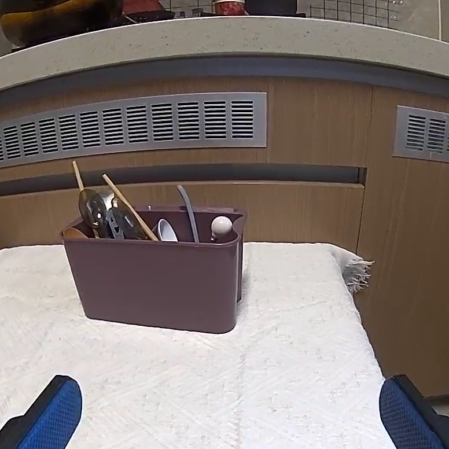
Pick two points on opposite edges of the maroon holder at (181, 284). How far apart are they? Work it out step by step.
Physical size ≈ 13.2 cm
Edges: (147, 326), (155, 206)
Size in the image = √((155 - 147)² + (326 - 206)²) = 120 px
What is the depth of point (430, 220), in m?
0.52
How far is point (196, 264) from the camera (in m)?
0.33
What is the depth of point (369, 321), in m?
0.62
